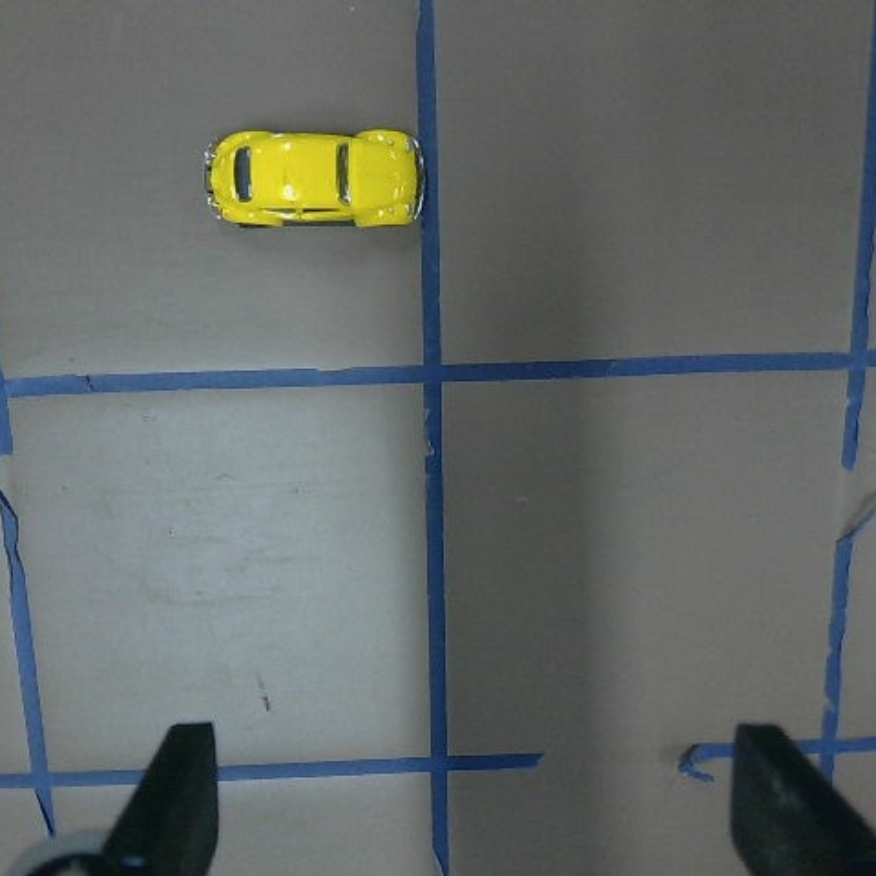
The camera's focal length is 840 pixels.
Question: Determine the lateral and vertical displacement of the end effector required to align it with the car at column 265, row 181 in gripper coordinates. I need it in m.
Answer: It's 0.08 m to the left and 0.16 m up in the gripper's frame.

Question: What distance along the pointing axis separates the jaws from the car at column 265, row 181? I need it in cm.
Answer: Roughly 29 cm.

